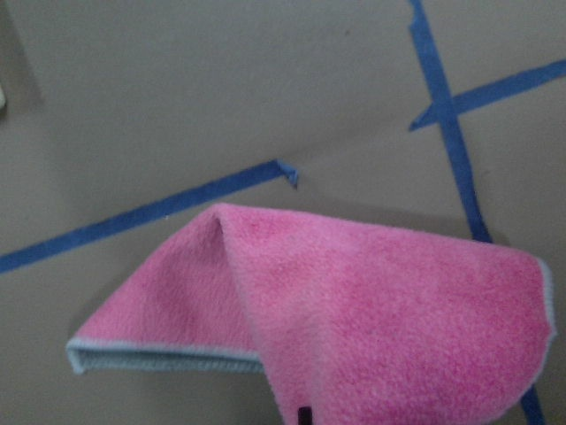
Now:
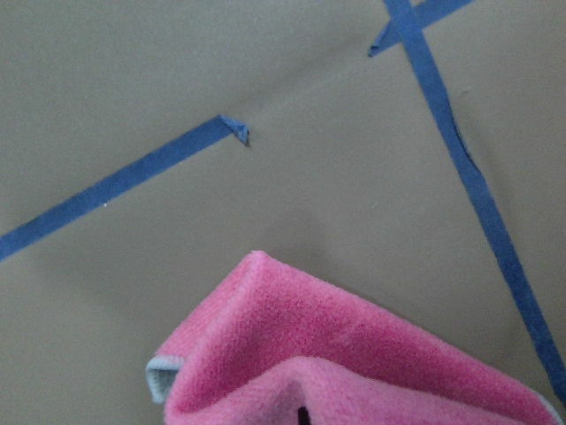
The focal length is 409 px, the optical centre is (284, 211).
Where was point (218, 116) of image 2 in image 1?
[275, 160]
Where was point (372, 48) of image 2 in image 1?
[413, 124]
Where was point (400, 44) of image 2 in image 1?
[437, 124]
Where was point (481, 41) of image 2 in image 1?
[505, 132]
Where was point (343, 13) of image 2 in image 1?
[393, 92]
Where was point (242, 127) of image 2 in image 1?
[293, 172]
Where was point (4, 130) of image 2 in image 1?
[93, 143]
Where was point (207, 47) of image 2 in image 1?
[275, 102]
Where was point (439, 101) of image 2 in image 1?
[462, 176]
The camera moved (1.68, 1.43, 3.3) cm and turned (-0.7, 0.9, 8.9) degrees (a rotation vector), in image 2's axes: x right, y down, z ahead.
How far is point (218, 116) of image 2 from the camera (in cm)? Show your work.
Match in image 1: (275, 160)
Lens distortion: small
With the camera's turn undone = (275, 160) rotated by (0.7, -0.9, -8.9) degrees = (260, 157)
Shift in x = 260 - 218 = 42 px
Pixels from centre = 260 - 284 = -24 px
Depth = (focal length × move right - pixels from centre × move ahead) / shift = (409 × 1.68 - (-24) × 3.3) / 42 = (687.12 - (-79.2)) / 42 = 766.32 / 42 = 18.2 cm
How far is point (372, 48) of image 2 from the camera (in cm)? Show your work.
Match in image 1: (413, 124)
Lens distortion: small
With the camera's turn undone = (413, 124) rotated by (0.7, -0.9, -8.9) degrees = (391, 101)
Shift in y = 101 - 48 = 53 px
Pixels from centre = 101 - 211 = -110 px
Depth = (focal length × move down - pixels from centre × move ahead) / shift = (409 × 1.43 - (-110) × 3.3) / 53 = (584.87 - (-363)) / 53 = 947.87 / 53 = 17.9 cm
